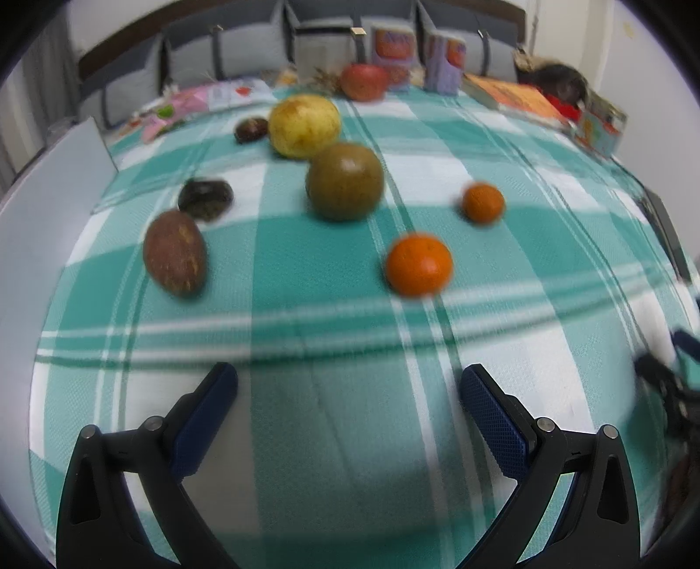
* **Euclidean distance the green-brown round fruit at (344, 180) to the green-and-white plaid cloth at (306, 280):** 56 mm
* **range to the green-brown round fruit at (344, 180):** 135 mm
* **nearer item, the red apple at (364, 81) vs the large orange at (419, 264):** the large orange
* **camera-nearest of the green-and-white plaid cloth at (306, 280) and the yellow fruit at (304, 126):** the green-and-white plaid cloth
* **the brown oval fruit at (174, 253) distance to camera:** 112 mm
